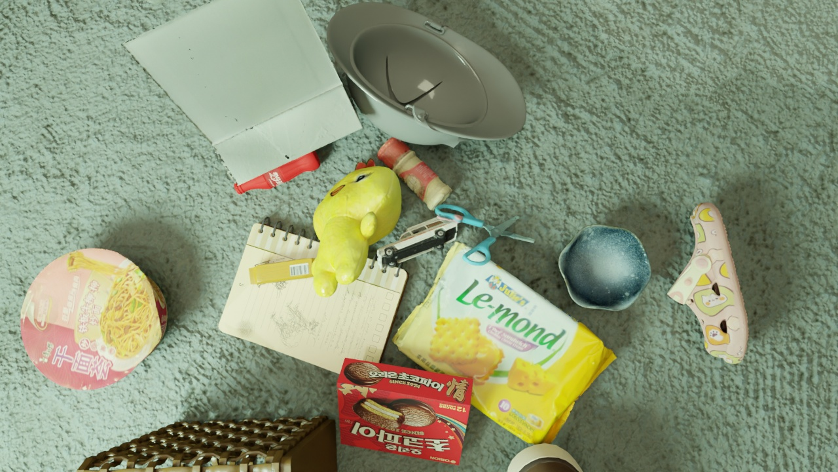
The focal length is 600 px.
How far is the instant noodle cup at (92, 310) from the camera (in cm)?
79.5
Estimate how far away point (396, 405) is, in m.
0.712
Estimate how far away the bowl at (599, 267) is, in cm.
76.3
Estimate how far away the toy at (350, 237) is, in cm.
74.5
